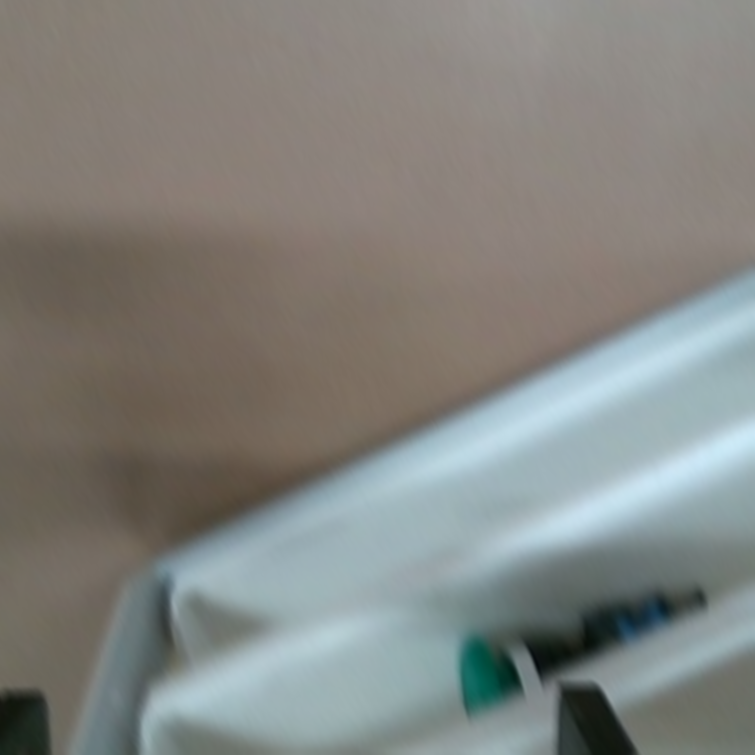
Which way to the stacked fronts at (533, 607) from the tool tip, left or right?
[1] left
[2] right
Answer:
[2] right
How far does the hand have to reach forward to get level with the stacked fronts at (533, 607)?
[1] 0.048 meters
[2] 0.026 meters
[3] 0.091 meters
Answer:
[3] 0.091 meters
